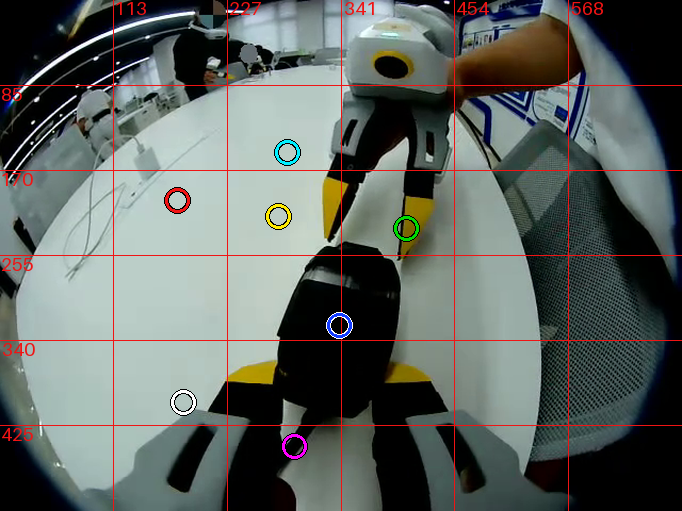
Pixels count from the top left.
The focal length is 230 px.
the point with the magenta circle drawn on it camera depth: 10.4 centimeters.
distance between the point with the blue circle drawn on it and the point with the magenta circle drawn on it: 10.4 centimeters.
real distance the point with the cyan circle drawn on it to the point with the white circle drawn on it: 34.3 centimeters.
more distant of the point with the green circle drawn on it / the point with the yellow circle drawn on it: The point with the yellow circle drawn on it.
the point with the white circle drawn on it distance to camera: 11.7 centimeters.
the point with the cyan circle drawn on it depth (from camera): 31.6 centimeters.
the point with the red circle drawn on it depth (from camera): 25.4 centimeters.
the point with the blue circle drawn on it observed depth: 7.5 centimeters.
